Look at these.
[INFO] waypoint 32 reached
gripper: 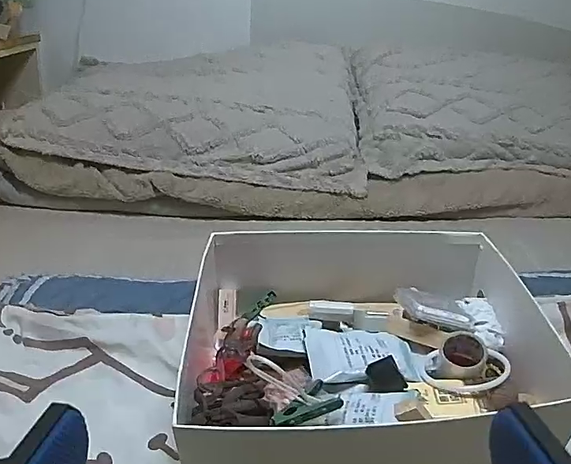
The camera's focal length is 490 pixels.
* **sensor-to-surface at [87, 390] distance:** 0.433m
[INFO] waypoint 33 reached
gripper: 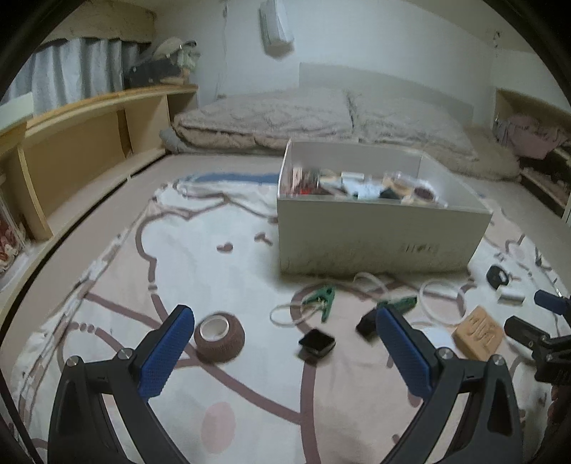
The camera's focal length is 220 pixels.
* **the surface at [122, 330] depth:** 0.180m
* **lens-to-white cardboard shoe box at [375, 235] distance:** 0.234m
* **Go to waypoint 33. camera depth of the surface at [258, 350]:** 0.192m
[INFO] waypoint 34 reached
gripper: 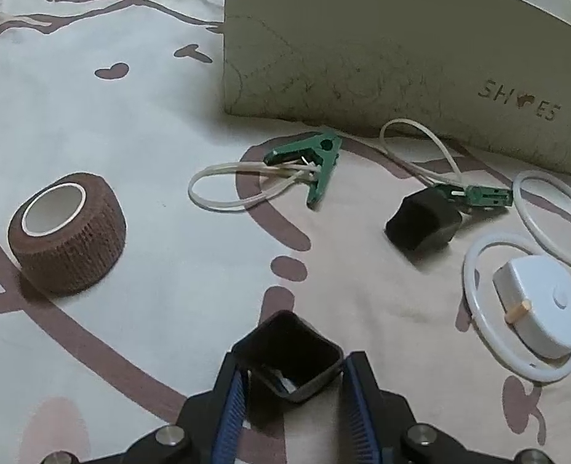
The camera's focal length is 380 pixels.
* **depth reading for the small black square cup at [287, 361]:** 0.104m
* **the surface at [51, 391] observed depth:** 0.103m
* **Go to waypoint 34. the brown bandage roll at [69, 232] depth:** 0.116m
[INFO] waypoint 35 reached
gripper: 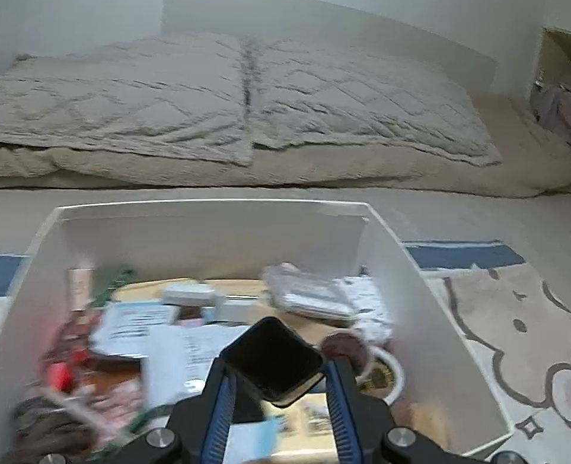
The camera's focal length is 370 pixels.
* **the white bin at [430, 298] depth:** 0.254m
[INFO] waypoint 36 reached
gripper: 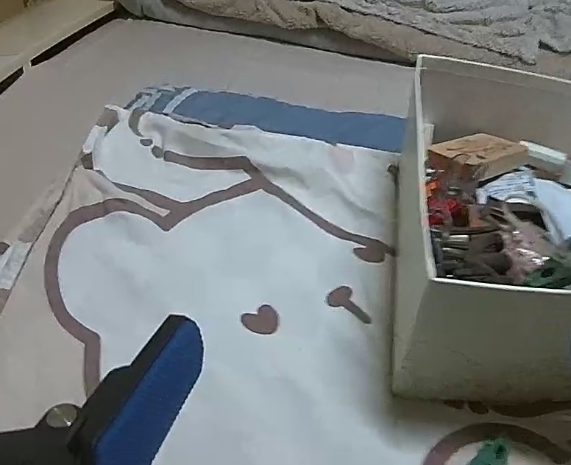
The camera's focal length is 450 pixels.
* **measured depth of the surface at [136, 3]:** 0.708m
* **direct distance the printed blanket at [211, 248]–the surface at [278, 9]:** 0.498m
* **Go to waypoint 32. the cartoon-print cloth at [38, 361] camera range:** 0.446m
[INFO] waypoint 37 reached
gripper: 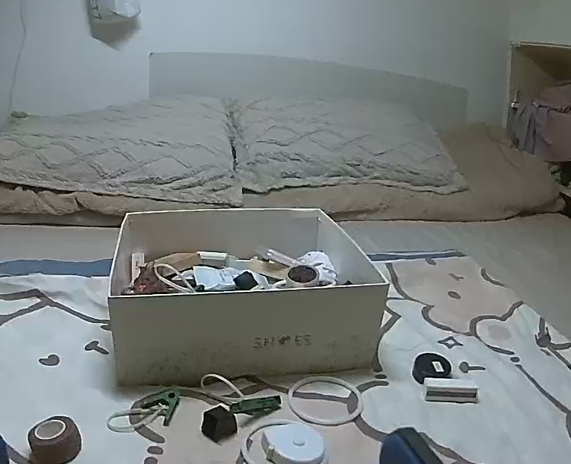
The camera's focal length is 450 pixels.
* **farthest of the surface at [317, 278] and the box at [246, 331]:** the surface at [317, 278]
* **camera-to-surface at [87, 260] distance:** 0.749m
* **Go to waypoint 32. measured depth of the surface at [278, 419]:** 0.325m
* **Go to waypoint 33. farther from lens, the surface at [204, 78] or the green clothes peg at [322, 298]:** the surface at [204, 78]
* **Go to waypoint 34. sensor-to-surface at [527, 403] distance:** 0.122m
